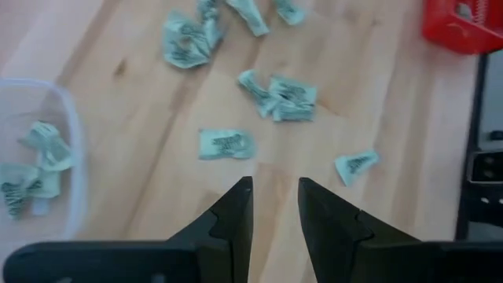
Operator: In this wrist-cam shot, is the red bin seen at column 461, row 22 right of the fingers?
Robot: Yes
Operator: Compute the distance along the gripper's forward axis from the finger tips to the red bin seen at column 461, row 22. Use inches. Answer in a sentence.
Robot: Along where the gripper points, the separation between its tips and the red bin seen at column 461, row 22 is 10.4 in.
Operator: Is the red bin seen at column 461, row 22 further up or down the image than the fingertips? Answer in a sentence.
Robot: In the image, the red bin seen at column 461, row 22 appears further up.
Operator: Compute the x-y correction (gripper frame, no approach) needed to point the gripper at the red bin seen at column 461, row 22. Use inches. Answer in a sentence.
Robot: Aligning the claw with the red bin seen at column 461, row 22 in the end effector's frame takes 10.1 in right and 3.6 in up.
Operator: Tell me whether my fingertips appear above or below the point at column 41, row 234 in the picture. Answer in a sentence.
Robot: In the picture, the fingertips are above the point at column 41, row 234.
